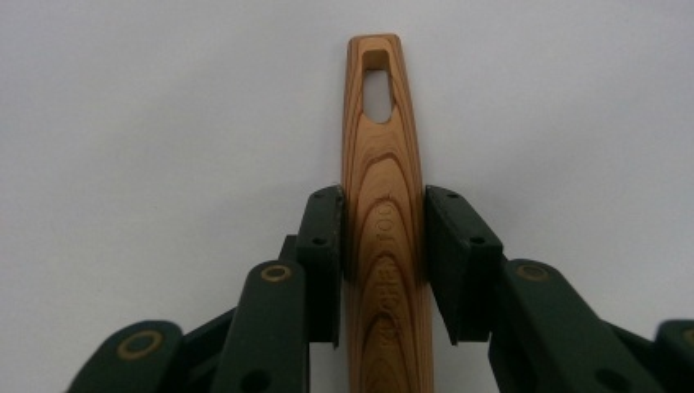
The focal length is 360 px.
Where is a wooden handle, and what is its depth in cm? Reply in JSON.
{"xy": [388, 313], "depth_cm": 8.0}
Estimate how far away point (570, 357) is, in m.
0.048
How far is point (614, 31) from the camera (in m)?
0.107
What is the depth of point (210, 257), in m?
0.106
